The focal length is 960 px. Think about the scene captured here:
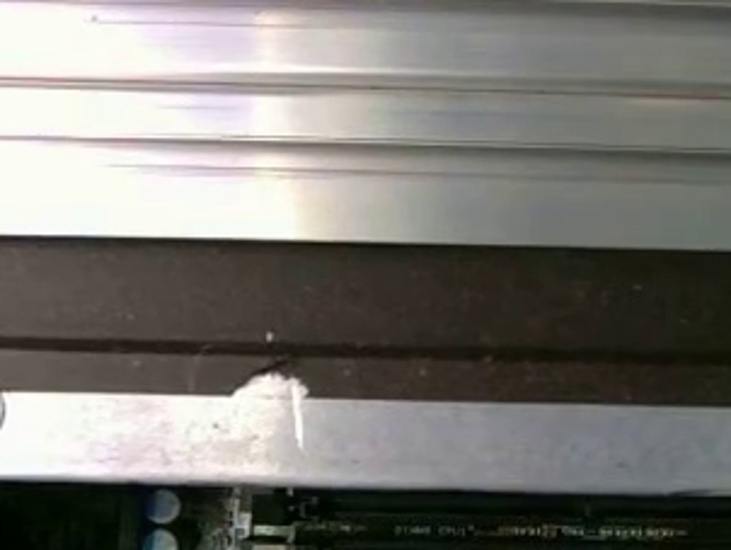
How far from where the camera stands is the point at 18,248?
7.7 cm

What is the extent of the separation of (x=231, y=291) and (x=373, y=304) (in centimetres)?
1.1

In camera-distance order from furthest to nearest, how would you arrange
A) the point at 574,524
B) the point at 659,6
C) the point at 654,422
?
the point at 659,6 → the point at 574,524 → the point at 654,422

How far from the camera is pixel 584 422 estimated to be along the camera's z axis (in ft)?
0.231

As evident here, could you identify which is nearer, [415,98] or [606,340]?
[606,340]

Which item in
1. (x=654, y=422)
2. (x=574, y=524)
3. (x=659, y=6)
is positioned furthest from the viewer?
(x=659, y=6)

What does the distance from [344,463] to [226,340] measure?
13mm

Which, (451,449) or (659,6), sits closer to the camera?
(451,449)

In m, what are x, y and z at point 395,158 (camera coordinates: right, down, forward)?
(0.009, -0.030, 0.255)

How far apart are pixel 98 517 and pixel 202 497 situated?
2.4 cm

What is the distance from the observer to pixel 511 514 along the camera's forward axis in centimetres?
21.2

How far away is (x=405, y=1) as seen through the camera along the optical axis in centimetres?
25.8

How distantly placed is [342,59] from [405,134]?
0.026 meters

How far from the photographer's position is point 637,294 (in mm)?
70

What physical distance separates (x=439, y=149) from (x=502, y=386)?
187 mm

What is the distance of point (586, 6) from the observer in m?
0.251

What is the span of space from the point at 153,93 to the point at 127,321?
0.656ft

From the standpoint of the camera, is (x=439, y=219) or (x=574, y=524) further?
(x=439, y=219)

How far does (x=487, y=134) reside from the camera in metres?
0.251

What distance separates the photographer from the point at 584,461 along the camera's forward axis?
7.0 cm

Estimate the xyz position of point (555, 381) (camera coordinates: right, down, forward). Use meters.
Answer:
(0.014, 0.008, 0.071)

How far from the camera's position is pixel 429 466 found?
72 millimetres

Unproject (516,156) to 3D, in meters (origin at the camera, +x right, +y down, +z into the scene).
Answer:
(0.040, -0.031, 0.250)
